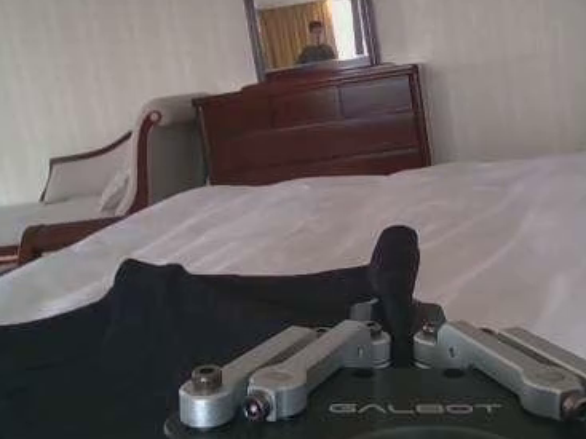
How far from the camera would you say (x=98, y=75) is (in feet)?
12.59

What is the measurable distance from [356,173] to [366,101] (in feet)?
1.19

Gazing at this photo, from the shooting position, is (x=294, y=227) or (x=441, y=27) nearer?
(x=294, y=227)

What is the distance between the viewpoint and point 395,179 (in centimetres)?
143.8

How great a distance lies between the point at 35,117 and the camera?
400.9 cm

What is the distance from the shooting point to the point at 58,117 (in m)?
3.97

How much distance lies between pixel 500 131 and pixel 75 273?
2.76m

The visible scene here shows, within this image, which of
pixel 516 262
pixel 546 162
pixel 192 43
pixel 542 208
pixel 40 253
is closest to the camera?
pixel 516 262

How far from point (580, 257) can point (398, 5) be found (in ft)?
9.46

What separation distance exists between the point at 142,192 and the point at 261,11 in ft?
3.95

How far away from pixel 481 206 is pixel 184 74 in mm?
2960

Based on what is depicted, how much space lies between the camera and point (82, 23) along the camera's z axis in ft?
12.41

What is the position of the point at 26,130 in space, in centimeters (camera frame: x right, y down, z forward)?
(-164.5, -56.4, 404.3)

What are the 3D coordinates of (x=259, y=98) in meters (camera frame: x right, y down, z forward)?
(-0.163, -0.611, 3.138)

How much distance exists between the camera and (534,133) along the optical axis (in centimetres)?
328.3

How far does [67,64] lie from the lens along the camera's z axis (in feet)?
12.69

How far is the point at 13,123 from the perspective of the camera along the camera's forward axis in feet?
13.31

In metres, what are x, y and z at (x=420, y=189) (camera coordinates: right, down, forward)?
(0.256, -0.061, 1.229)

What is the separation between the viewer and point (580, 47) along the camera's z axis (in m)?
3.12

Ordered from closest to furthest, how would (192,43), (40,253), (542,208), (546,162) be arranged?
1. (542,208)
2. (546,162)
3. (40,253)
4. (192,43)

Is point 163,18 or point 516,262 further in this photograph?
point 163,18

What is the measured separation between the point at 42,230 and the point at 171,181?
1.45m

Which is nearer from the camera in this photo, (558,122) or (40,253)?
(40,253)
